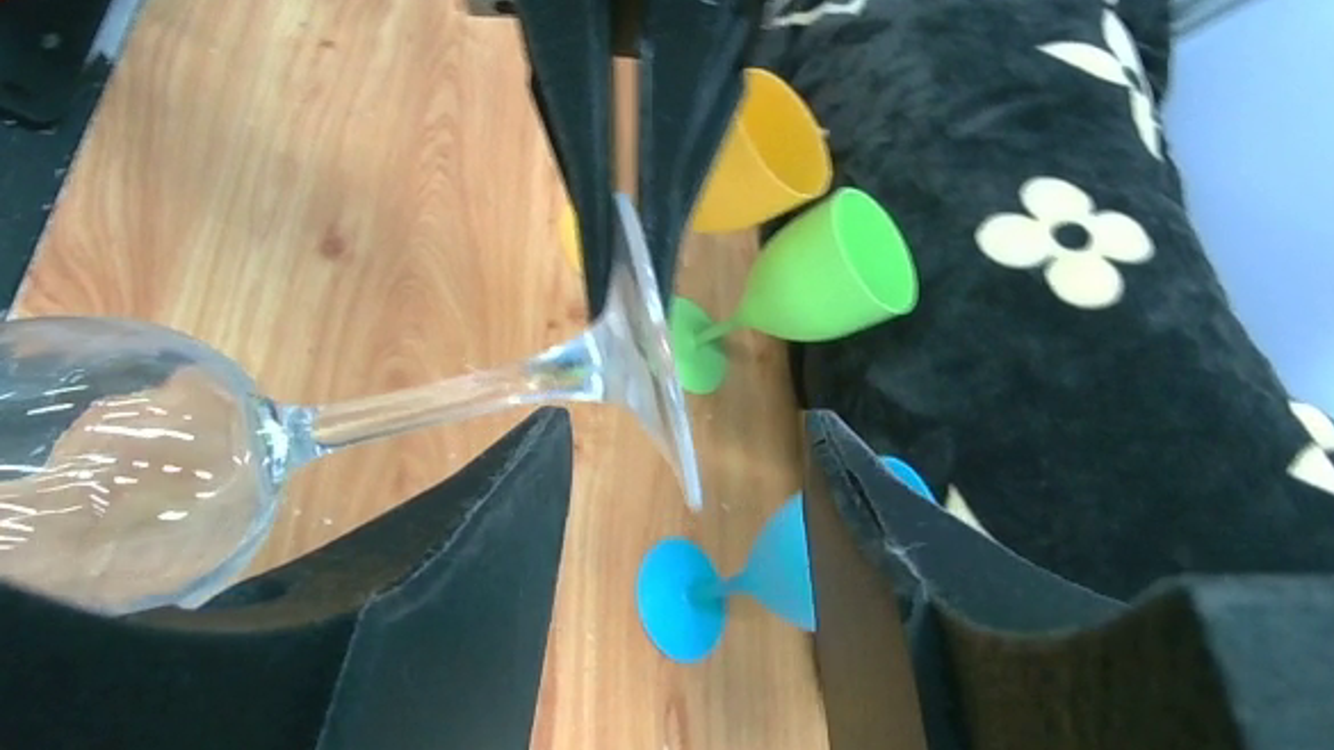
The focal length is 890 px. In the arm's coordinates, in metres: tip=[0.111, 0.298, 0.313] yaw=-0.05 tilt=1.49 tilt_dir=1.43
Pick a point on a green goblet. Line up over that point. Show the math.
Green goblet: pixel (833, 274)
Going straight down, the gripper lands at: (101, 682)
Offset right in the image ~ 0.258 m
Offset up in the image ~ 0.243 m
Image right, in the arm's axes = (cos(yaw), sin(yaw)) = (cos(-0.05), sin(-0.05)) = (0.999, -0.050)
Image up, in the arm's axes = (-sin(yaw), cos(yaw)) = (0.050, 0.999)
Move = offset right * image right + offset up * image up = 0.258 * (0.999, -0.050) + 0.243 * (0.050, 0.999) = (0.270, 0.230) m
New position = tip + move = (0.111, 0.298) + (0.270, 0.230) = (0.381, 0.528) m
Length of the move = sqrt(0.270**2 + 0.230**2) = 0.355 m
Lined up before moving (within 0.02 m)? 0.355 >= 0.02, so no
